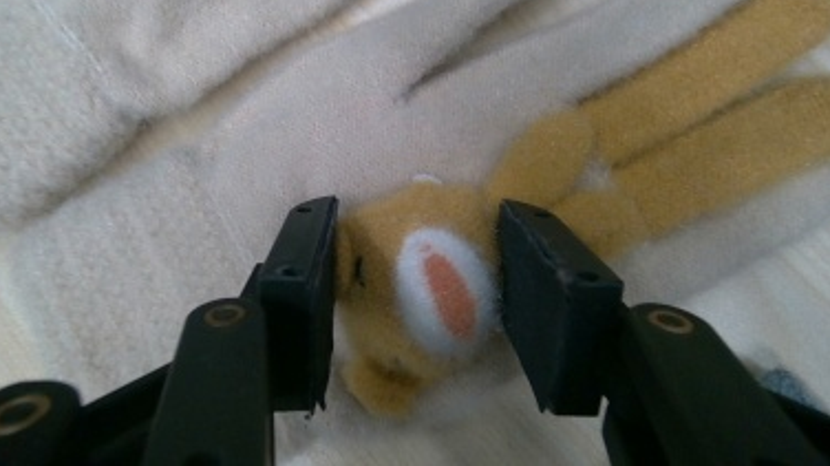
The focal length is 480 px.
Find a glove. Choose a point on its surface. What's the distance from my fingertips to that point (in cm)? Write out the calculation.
Where the fingertips would meet: at (408, 228), depth ~ 11.2 cm
Glove: at (363, 118), depth ~ 12.0 cm
Forward = object depth - fingertip depth = 12.0 - 11.2 = 0.8 cm
Right of the fingertips ~ -1.1 cm
Down from the fingertips ~ -2.7 cm
Total distance = sqrt(forward**2 + right**2 + down**2) = sqrt(0.8**2 + (-1.1)**2 + (-2.7)**2) = 3.0 cm
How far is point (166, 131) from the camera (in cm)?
12.9
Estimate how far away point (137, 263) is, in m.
0.12
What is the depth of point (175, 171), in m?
0.12
